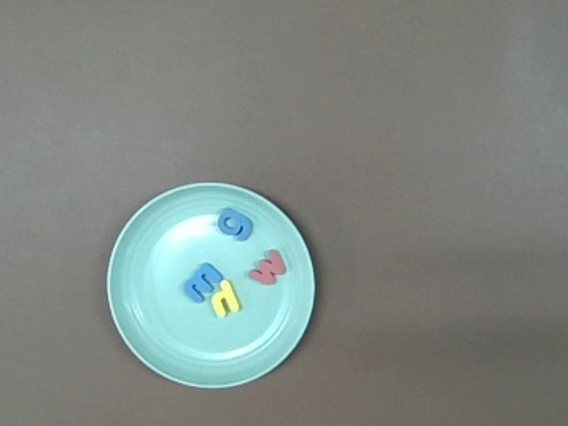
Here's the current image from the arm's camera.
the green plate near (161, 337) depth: 60.3 cm
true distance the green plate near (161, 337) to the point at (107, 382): 7.7 cm
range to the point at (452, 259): 61.2 cm
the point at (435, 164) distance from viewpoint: 61.0 cm
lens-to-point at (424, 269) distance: 61.2 cm
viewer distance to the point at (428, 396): 61.5 cm
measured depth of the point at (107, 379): 61.2 cm
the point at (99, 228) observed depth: 60.9 cm
